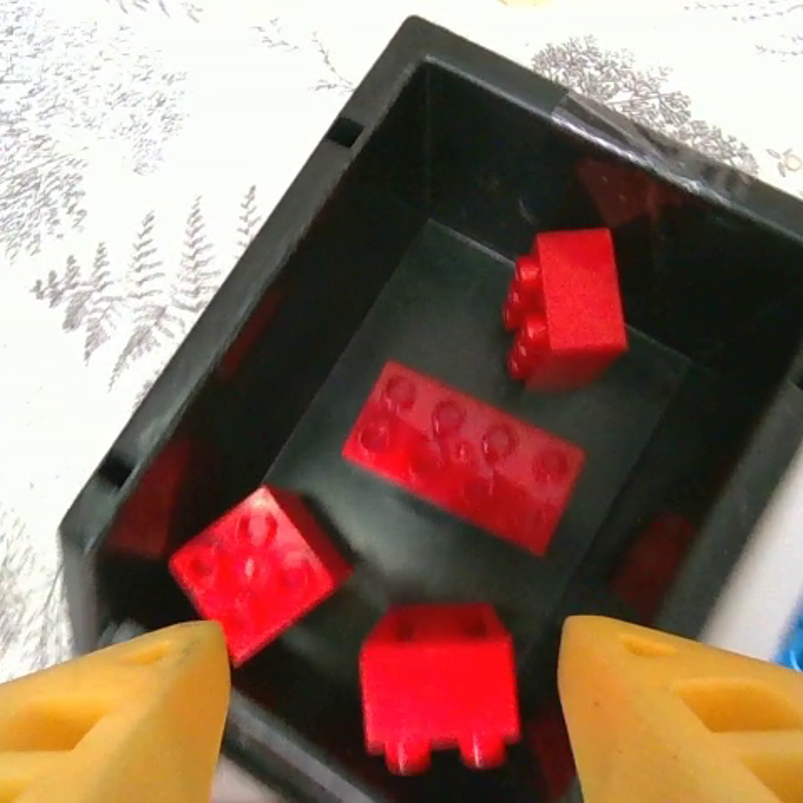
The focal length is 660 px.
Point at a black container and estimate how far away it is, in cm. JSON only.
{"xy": [457, 154], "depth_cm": 17.6}
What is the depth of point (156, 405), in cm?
13.7
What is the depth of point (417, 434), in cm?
18.9
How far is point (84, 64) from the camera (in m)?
0.25
